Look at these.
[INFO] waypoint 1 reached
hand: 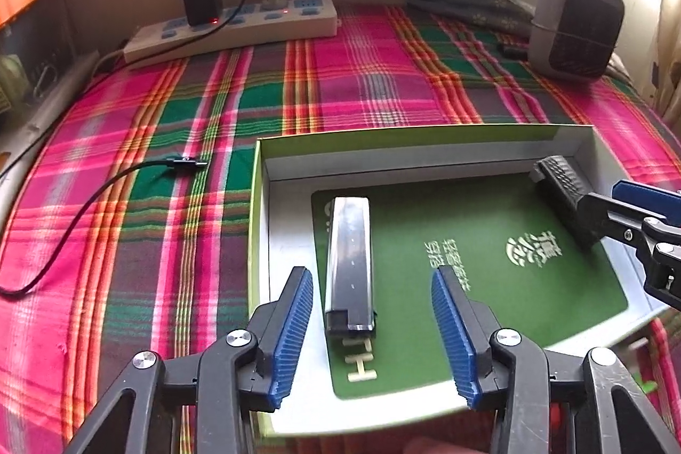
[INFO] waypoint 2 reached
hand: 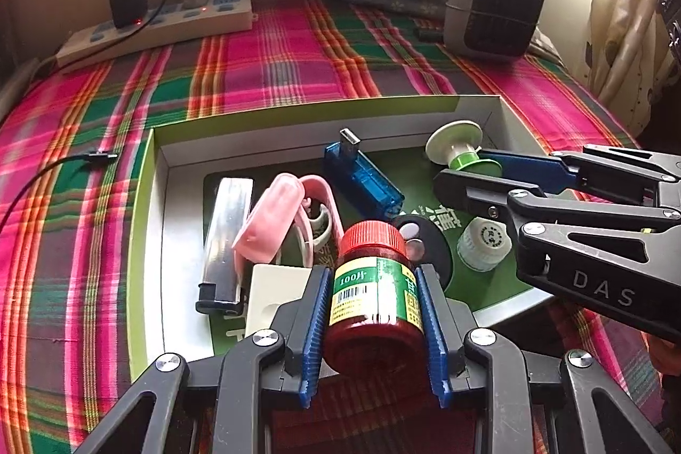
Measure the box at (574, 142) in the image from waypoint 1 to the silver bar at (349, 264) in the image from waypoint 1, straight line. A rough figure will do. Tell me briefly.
I get 8 inches.
